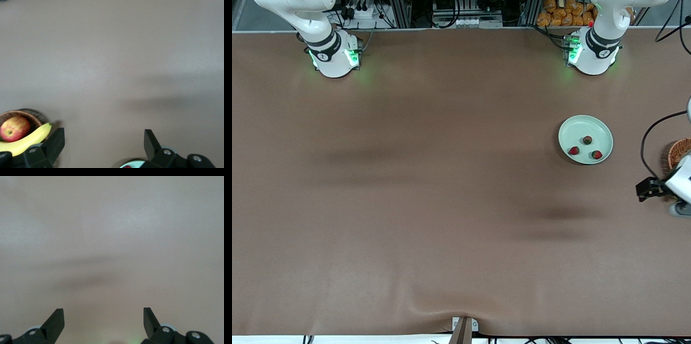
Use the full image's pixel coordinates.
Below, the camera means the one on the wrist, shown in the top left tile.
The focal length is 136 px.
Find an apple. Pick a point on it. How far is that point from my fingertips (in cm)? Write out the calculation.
Where the fingertips would meet: pixel (104, 136), depth ≈ 16.4 cm
Apple: pixel (13, 127), depth ≈ 39.9 cm
Forward = object depth − fingertip depth = 39.9 − 16.4 = 23.5 cm
Right of the fingertips ≈ -28.4 cm
Down from the fingertips ≈ 6.4 cm
Total distance = √(forward² + right² + down²) = √(23.5² + (-28.4)² + 6.4²) = 37.4 cm
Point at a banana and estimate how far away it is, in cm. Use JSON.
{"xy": [29, 139], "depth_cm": 39.1}
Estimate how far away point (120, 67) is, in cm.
43.1
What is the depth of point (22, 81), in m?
0.46
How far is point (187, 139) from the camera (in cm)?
42.9
